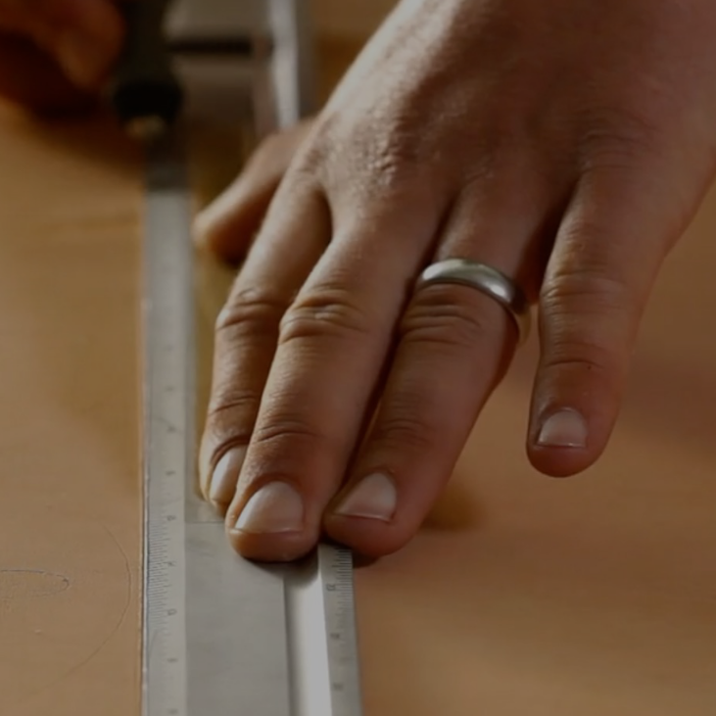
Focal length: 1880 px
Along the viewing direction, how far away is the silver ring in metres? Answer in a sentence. The depth of the silver ring is 0.364 metres.
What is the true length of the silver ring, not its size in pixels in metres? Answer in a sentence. The span of the silver ring along its longest direction is 0.021 metres.
